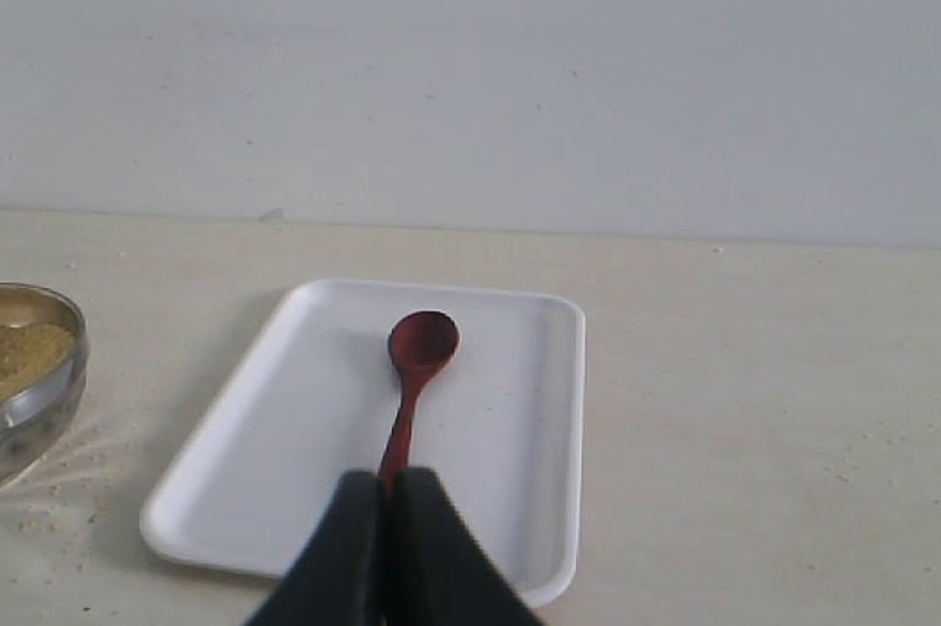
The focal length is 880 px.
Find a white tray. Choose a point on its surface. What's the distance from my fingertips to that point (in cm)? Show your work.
Where the fingertips would meet: at (388, 530), depth ≈ 12.0 cm
White tray: at (303, 414), depth ≈ 48.6 cm
Ahead = object depth - fingertip depth = 48.6 - 12.0 = 36.6 cm
Right of the fingertips ≈ -4.9 cm
Down from the fingertips ≈ 3.3 cm
Total distance = √(ahead² + right² + down²) = √(36.6² + (-4.9)² + 3.3²) = 37.1 cm
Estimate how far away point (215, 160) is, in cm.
70.4
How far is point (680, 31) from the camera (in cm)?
59.5
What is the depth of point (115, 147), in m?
0.712
